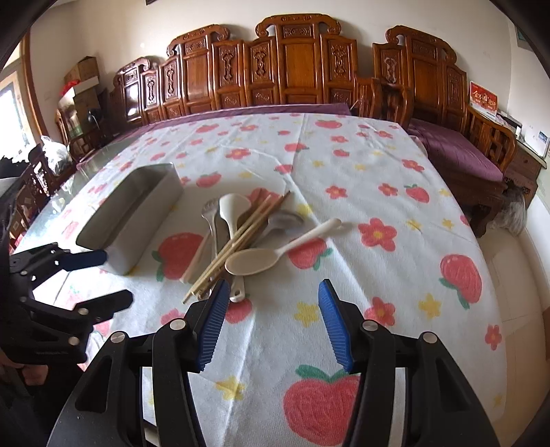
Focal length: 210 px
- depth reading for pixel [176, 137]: 0.596m
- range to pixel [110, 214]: 0.304m
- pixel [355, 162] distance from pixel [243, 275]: 0.305m
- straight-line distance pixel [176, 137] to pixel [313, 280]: 0.636m
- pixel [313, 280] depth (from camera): 0.221m
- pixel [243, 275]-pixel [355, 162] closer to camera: pixel [243, 275]
